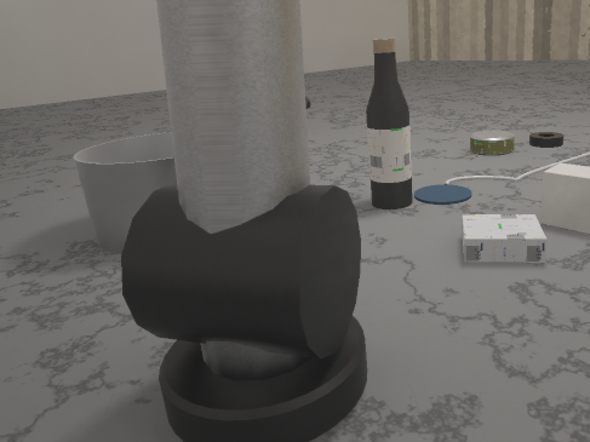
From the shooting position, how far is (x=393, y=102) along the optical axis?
0.65m

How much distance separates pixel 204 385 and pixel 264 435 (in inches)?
2.05

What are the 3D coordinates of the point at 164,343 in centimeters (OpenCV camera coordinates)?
(-10.8, 10.3, 45.6)

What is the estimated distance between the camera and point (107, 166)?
0.62 m

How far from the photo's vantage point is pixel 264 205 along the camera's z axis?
0.30 m

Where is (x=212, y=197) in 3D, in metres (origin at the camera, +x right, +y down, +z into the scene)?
(-0.046, -0.014, 0.299)

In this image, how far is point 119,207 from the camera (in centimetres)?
63.5

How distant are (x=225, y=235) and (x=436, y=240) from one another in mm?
351

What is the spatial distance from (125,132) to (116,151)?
0.88 metres

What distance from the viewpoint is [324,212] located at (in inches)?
11.91

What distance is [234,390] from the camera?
326 millimetres

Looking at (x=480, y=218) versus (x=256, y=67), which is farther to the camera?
(x=480, y=218)

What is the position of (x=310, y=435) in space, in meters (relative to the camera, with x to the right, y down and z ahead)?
(0.011, 0.131, 0.317)

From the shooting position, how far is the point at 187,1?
274mm

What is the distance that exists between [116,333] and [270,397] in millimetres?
219

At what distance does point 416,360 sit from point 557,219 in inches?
12.38

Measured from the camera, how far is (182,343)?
0.39m

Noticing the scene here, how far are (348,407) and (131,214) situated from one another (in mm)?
398

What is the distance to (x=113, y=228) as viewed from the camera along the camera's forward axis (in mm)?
651
